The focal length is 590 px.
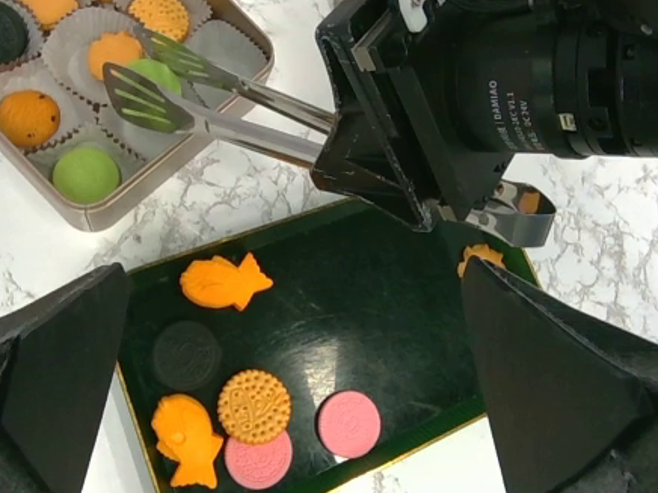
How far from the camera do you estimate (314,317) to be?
433mm

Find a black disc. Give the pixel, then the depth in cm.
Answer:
(186, 355), 39.1 cm

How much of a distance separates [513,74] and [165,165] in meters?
0.264

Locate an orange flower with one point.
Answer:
(485,254)

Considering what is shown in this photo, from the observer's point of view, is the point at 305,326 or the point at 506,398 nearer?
the point at 506,398

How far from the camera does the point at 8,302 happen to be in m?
0.380

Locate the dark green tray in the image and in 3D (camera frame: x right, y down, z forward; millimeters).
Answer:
[381, 306], at (38, 44, 451)

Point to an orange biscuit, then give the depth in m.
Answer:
[255,403], 0.396 m

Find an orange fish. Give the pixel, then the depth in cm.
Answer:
[225, 284], 40.4 cm

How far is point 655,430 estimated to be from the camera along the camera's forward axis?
72 millimetres

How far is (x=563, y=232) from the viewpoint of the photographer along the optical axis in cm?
51.9

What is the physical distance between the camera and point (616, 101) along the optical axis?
6.89 inches

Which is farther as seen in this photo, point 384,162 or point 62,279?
point 62,279

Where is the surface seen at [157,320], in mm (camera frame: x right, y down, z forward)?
(-117, 50, 401)

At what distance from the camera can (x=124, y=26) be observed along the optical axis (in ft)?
1.370

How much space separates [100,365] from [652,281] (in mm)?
526

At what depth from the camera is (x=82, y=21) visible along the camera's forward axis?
409 millimetres

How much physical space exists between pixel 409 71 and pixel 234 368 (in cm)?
27.1

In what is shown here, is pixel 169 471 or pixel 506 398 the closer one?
pixel 506 398

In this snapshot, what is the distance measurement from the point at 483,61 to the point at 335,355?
0.277 meters

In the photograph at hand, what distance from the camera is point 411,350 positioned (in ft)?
1.479

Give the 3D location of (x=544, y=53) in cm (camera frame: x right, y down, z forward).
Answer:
(6.7, -6.0, 18.3)
